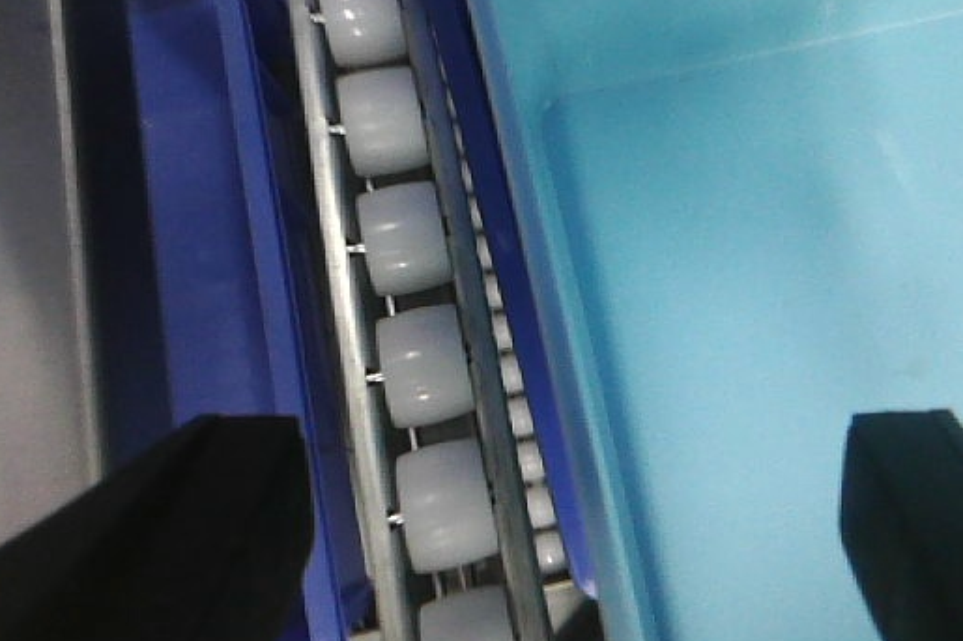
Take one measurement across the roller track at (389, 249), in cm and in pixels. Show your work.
Physical span ≈ 4.5 cm
Edges: (323, 261), (478, 235)
Span in pixels = √((478 - 323)² + (261 - 235)²) = 157 px
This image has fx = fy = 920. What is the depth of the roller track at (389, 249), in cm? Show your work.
Distance = focal length × physical span / span in pixels = 920 × 4.5 / 157 = 26.4 cm
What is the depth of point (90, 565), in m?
0.077
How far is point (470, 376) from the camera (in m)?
0.263
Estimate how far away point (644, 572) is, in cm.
23.7
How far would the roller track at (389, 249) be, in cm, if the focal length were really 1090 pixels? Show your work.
Distance = focal length × physical span / span in pixels = 1090 × 4.5 / 157 = 31.2 cm
